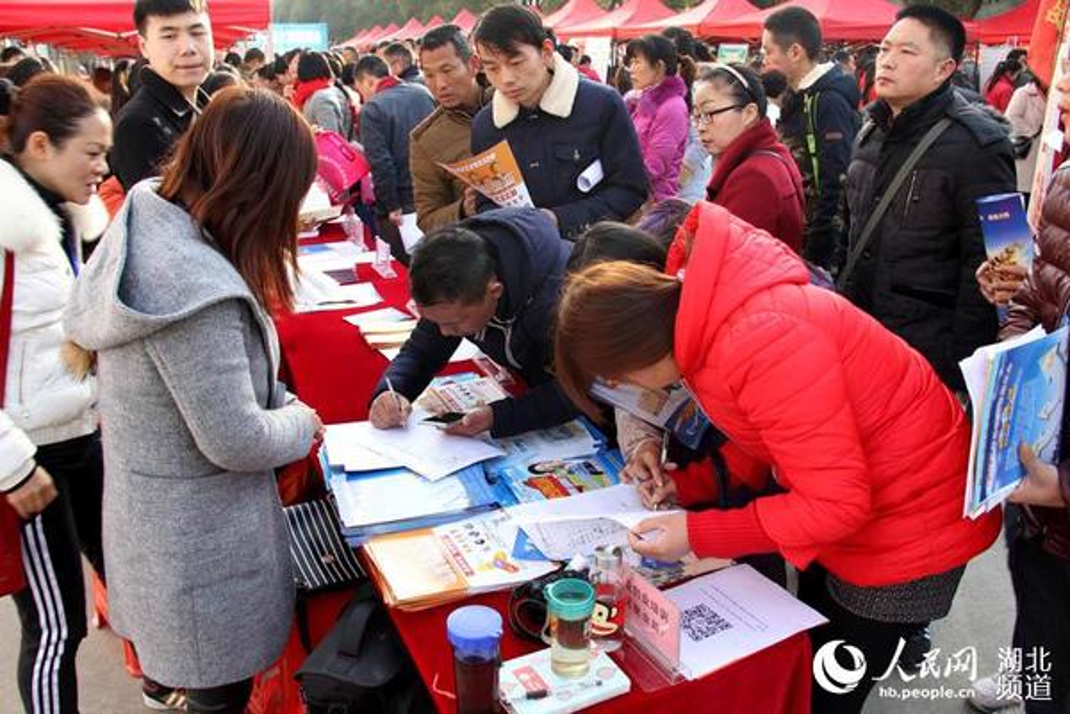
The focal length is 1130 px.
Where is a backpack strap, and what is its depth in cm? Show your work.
Pixel: (888, 199)
Opposite edges: (837, 286), (946, 116)
Span in pixels = √((946 - 837)² + (286 - 116)²) = 202 px
Real span ≈ 52.3 cm
Distance = focal length · real span / span in pixels = 1130 · 52.3 / 202 = 292.6 cm
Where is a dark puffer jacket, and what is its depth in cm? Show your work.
Pixel: (930, 227)
Opposite edges: (930, 95), (940, 377)
Span in pixels = √((940 - 930)² + (377 - 95)²) = 282 px
Real span ≈ 70.3 cm
Distance = focal length · real span / span in pixels = 1130 · 70.3 / 282 = 281.7 cm
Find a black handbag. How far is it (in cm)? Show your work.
Pixel: (320, 547)
Opposite edges: (302, 504), (336, 586)
Span in pixels = √((336 - 302)² + (586 - 504)²) = 89 px
Real span ≈ 17.4 cm
Distance = focal length · real span / span in pixels = 1130 · 17.4 / 89 = 220.9 cm
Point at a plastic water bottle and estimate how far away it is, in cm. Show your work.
Pixel: (609, 598)
Opposite edges: (609, 548), (609, 650)
Span in pixels = 650 - 548 = 102 px
Real span ≈ 16.2 cm
Distance = focal length · real span / span in pixels = 1130 · 16.2 / 102 = 179.5 cm
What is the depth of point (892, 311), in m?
2.905
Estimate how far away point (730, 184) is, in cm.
305.9
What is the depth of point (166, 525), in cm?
191.5
